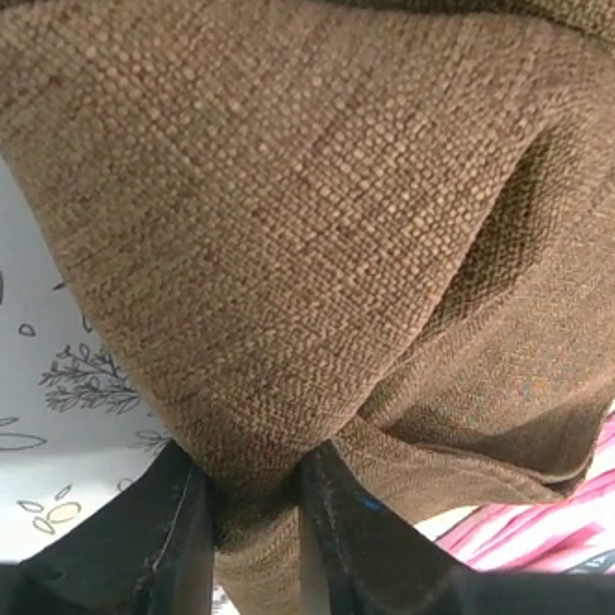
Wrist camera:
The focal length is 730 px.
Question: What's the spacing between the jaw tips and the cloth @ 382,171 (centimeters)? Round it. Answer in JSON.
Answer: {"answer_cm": 8}

